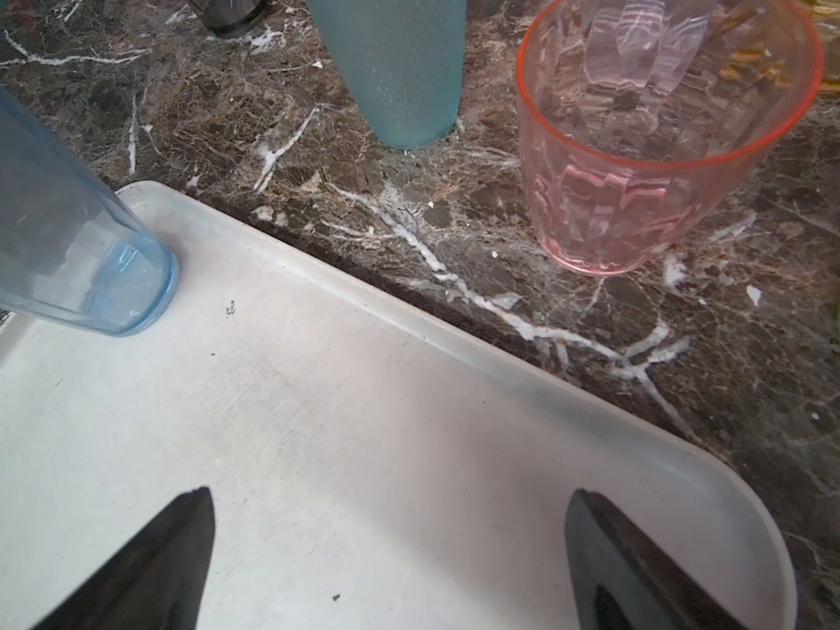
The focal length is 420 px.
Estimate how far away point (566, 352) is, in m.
0.189
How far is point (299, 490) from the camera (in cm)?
18.9
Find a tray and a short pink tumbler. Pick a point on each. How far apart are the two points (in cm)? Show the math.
Tray: pixel (392, 456), depth ≈ 18.6 cm
Short pink tumbler: pixel (670, 73), depth ≈ 16.6 cm
Gap across the image ≈ 18.6 cm
Depth gap = 18.6 - 16.6 = 2.0 cm
Straight-line distance = √(gap across the image² + depth gap²) = √(18.6² + 2.0²) = 18.7 cm
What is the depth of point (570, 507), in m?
0.090
